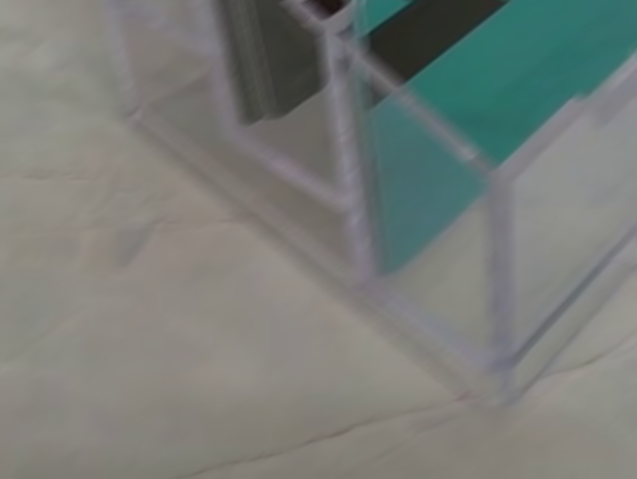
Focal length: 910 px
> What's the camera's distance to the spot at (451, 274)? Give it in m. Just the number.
0.172
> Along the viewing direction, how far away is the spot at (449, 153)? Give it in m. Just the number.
0.158
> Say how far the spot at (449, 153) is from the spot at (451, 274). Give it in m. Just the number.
0.026
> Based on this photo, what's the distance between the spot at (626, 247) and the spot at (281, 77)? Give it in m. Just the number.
0.079
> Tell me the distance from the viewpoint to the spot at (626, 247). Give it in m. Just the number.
0.184
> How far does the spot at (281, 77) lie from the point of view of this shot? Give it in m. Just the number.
0.152
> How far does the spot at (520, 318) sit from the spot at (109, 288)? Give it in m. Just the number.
0.075
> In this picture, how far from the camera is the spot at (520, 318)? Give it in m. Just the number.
0.166
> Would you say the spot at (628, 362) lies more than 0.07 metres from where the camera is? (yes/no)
yes
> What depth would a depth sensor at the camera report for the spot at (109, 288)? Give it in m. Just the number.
0.163
